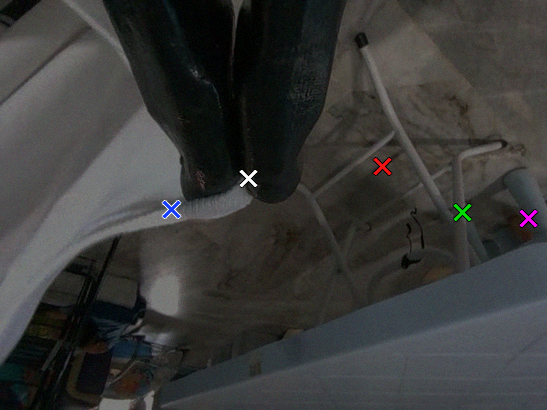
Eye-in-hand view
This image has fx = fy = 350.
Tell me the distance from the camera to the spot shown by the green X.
Close to 71.0cm.

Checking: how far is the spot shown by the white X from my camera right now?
About 8.1cm from the camera.

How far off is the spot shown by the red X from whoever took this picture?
109.8cm.

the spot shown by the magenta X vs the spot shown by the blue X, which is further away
Probably the spot shown by the magenta X.

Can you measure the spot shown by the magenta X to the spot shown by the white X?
Straight line: 121.1cm.

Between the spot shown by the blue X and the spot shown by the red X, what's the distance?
Close to 108.4cm.

